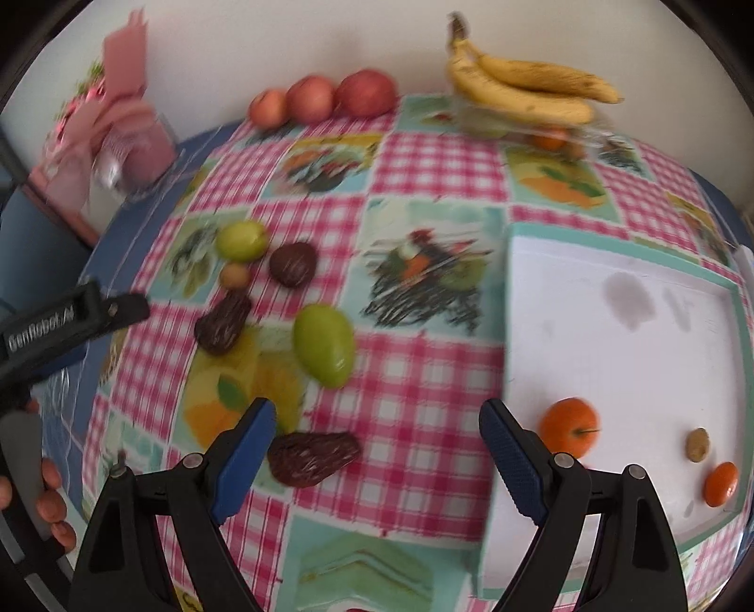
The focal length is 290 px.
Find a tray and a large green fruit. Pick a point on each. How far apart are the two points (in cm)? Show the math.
Tray: pixel (587, 313), depth ≈ 16.7 cm
Large green fruit: pixel (323, 332), depth ≈ 16.4 cm
Difference in the image plane ≈ 18.3 cm
Depth difference = 16.7 - 16.4 = 0.3 cm
Distance = sqrt(difference in the image plane^2 + depth difference^2) = sqrt(18.3^2 + 0.3^2) = 18.3 cm
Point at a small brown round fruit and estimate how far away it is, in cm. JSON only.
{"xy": [234, 275], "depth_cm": 21.4}
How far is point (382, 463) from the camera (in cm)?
16.0
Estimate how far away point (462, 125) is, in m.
0.248
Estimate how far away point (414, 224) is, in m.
0.223
